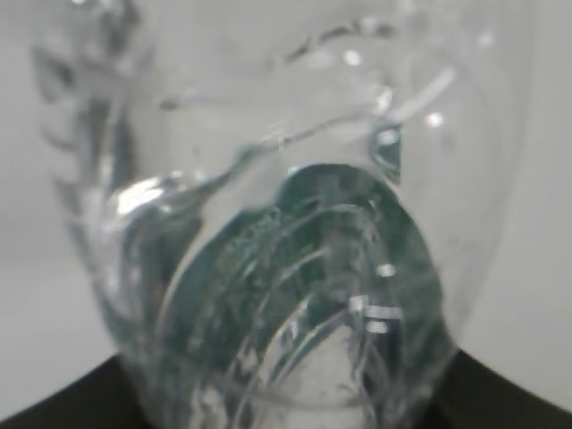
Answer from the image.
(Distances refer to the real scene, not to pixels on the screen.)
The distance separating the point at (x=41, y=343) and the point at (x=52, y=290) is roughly 3.2 cm.
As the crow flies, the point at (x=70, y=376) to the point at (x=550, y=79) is 43.6 cm.
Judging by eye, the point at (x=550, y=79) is 38.6 cm from the camera.
